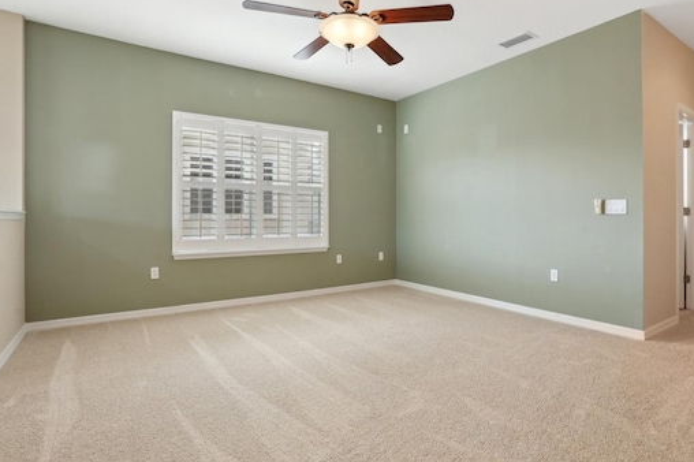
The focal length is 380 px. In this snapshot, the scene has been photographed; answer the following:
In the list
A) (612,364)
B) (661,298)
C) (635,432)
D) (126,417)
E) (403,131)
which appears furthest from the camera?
(403,131)

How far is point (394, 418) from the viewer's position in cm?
204

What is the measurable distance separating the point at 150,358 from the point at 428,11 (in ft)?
10.4

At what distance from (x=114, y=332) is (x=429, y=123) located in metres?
4.45

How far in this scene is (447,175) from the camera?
16.6 feet

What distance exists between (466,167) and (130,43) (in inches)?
159

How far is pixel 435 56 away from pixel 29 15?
3.88m

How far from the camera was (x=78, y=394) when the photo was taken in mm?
2460

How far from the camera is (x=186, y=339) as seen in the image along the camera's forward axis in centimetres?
347

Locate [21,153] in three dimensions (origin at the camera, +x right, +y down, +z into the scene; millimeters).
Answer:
(-2894, -699, 3583)

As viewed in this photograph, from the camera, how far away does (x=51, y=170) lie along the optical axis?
3.79 m

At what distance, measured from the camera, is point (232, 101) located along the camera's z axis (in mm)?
4635

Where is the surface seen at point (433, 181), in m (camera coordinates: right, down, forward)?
(1.24, -0.71, 5.29)

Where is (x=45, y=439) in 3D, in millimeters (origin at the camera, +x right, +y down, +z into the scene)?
(-1442, 999, 1972)

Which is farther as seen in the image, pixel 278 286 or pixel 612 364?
pixel 278 286

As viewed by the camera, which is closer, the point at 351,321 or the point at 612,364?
the point at 612,364

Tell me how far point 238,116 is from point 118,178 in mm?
1464

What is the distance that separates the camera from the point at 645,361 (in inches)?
106

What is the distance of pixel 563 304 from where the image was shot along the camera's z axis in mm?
3745

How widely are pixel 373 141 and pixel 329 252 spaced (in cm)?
181

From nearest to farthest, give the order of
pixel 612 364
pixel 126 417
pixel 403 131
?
1. pixel 126 417
2. pixel 612 364
3. pixel 403 131

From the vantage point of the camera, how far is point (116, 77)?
403cm

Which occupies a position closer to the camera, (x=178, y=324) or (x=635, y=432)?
(x=635, y=432)
